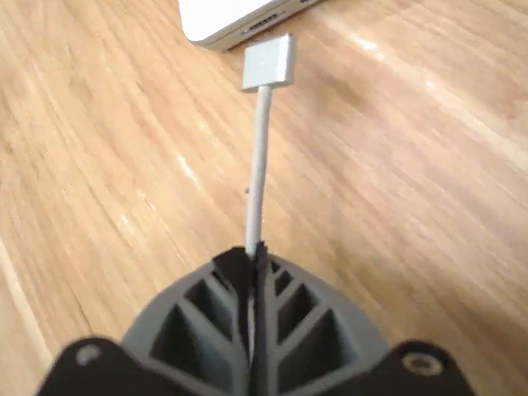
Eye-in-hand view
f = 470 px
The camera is 124 mm above the tabletop.
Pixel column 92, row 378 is 82 mm above the tabletop.
